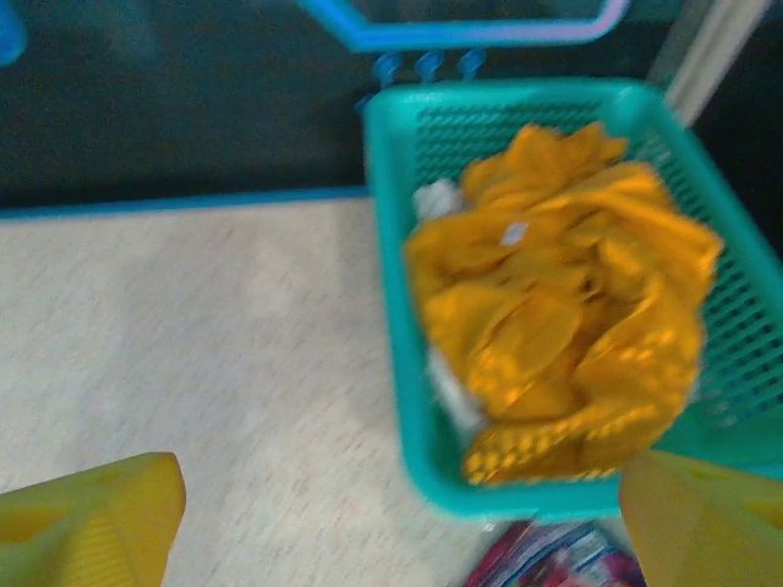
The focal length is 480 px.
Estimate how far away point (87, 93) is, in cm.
39.8
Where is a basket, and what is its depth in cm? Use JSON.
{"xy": [425, 131], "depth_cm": 43.1}
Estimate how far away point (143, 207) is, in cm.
48.0
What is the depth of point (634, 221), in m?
0.337
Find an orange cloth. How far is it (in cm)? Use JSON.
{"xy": [567, 323], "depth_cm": 31.9}
